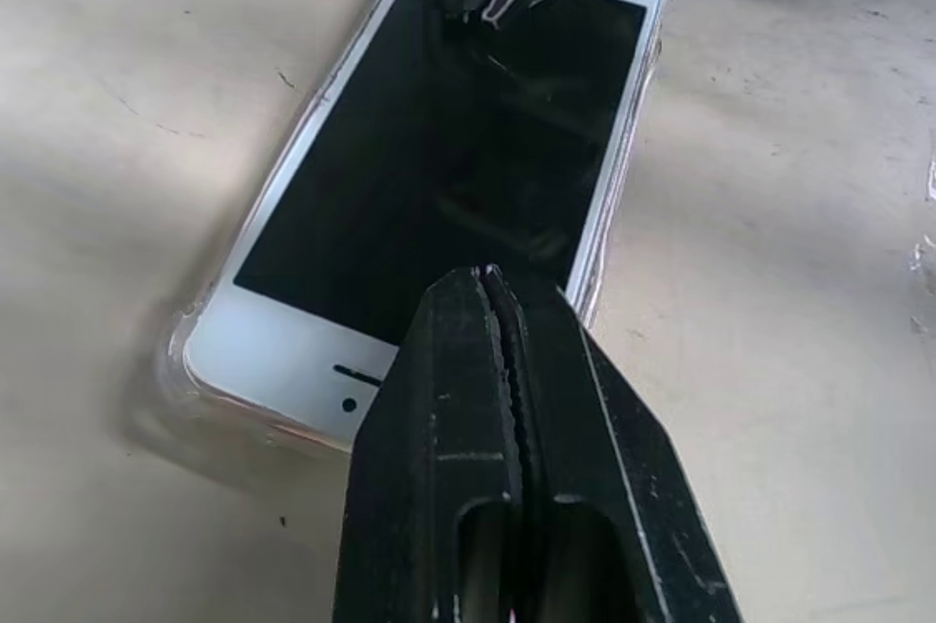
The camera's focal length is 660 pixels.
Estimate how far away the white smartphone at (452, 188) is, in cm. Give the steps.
Actual size ~ 6.3 cm
Endpoints: (308, 108), (601, 270)
Size in the image = sqrt((601 - 308)**2 + (270 - 108)**2) = 335 px
Distance = focal length * actual size / size in the image = 660 * 6.3 / 335 = 12.4 cm
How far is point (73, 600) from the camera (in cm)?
8.6
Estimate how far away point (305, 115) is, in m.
0.126
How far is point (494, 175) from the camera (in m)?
0.123
